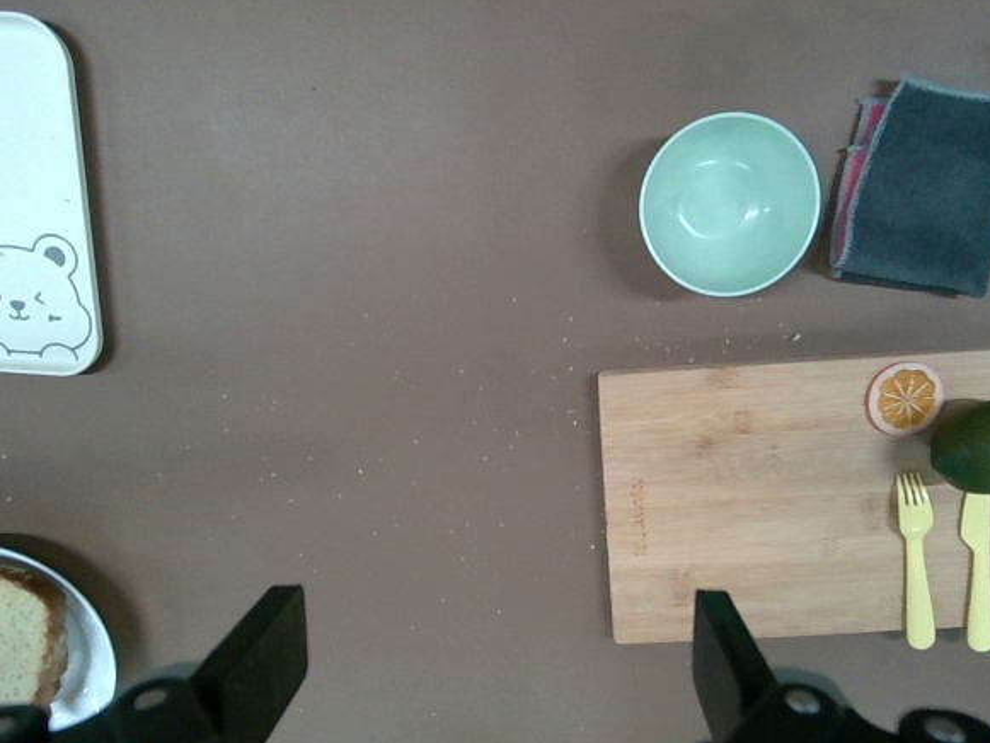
Which direction, right or left, gets the plate @ (89, 682) over to the wooden cutting board @ (747, 474)? Right
Is the orange slice narrow enough for the robot's fingers, which open to 20 millimetres? (Y/N) N
From the camera's view, to reach the orange slice, which way must the bread travel horizontally? Right
Toward the plate @ (89, 682) in the image: is the wooden cutting board @ (747, 474) moved up or down? Down
If the robot picked up the wooden cutting board @ (747, 474), which way would it have to carry it in the image to reach the bread, down or up? Down
